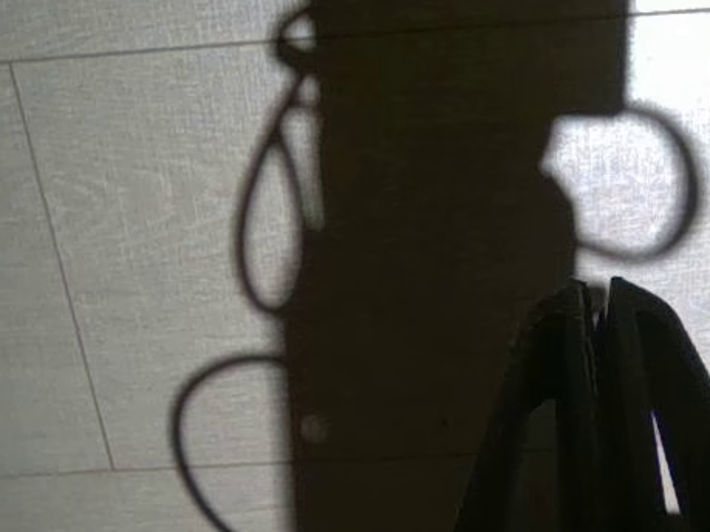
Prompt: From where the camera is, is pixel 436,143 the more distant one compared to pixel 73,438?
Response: No

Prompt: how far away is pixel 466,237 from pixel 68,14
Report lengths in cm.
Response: 18.5

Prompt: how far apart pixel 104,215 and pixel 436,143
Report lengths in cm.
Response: 15.0

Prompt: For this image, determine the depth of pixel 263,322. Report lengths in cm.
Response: 47.0

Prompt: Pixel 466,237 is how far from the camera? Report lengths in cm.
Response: 44.1

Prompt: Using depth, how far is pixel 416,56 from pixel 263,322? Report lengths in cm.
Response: 13.8

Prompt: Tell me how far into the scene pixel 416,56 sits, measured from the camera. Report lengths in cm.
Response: 42.1

